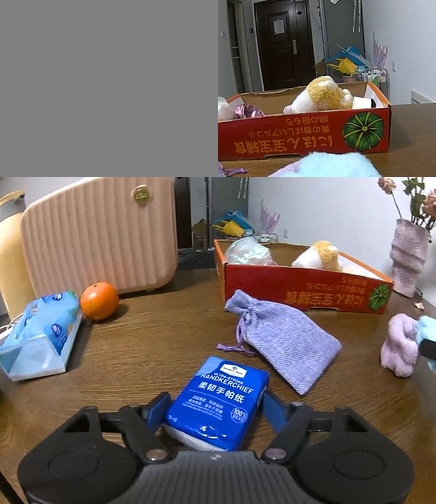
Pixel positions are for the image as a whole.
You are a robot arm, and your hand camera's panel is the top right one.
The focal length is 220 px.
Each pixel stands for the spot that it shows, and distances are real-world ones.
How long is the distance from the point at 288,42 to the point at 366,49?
7.645ft

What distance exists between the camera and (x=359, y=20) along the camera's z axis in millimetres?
2925

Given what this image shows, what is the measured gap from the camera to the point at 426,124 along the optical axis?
0.40 m

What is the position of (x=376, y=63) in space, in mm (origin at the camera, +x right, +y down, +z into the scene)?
(545, -294, 2390)

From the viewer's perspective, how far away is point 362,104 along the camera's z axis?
1.235 ft

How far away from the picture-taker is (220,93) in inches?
108.52

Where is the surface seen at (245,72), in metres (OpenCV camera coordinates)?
(-1.507, -0.353, 3.891)

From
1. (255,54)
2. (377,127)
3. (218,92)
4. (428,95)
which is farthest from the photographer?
(255,54)

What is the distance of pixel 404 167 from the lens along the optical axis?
0.863ft

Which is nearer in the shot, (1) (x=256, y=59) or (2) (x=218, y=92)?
(2) (x=218, y=92)

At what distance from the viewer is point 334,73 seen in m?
2.95

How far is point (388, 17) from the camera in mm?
1815

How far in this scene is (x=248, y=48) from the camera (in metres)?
4.07

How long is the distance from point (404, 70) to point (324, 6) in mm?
1741

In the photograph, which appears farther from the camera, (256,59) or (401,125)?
(256,59)

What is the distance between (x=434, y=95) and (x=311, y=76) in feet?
12.72

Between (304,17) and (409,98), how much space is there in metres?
3.69
